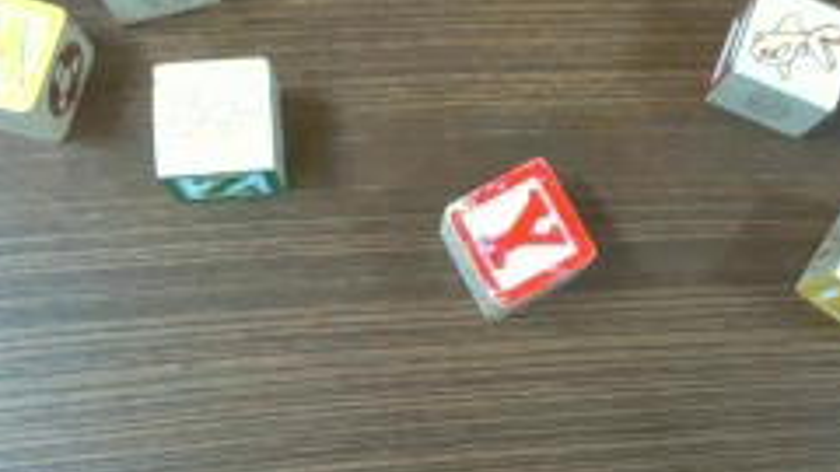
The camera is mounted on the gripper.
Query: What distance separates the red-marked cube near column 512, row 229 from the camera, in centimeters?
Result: Looking through the camera, the red-marked cube near column 512, row 229 is about 29.1 centimeters away.
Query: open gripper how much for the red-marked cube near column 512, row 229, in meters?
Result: The red-marked cube near column 512, row 229 is approximately 0.034 meters in width.
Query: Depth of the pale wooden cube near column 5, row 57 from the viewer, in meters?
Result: The pale wooden cube near column 5, row 57 appears at a camera distance of 0.289 meters.
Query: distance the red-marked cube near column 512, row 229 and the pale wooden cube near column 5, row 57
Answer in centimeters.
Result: Taking depth into account, the red-marked cube near column 512, row 229 and the pale wooden cube near column 5, row 57 are 13.7 centimeters apart.
